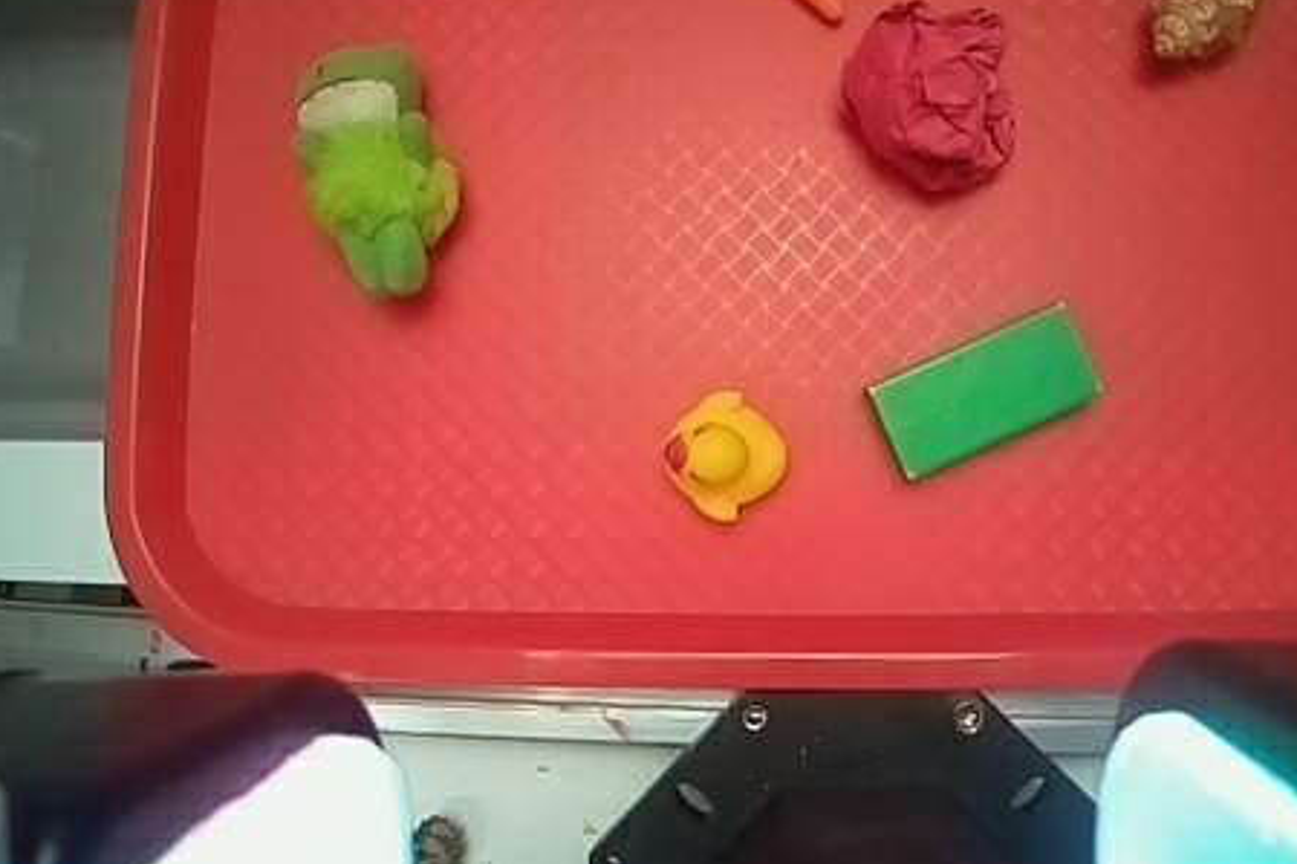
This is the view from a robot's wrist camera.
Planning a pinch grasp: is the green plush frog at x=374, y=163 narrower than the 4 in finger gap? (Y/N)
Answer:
Y
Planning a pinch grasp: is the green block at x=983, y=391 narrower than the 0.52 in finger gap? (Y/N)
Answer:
N
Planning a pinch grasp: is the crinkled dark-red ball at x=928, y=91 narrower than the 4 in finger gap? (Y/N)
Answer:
Y
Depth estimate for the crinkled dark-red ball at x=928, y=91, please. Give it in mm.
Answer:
266 mm
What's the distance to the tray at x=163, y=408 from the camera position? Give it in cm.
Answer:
29.5 cm
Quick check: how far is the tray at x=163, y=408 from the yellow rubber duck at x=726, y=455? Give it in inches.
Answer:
7.1 in
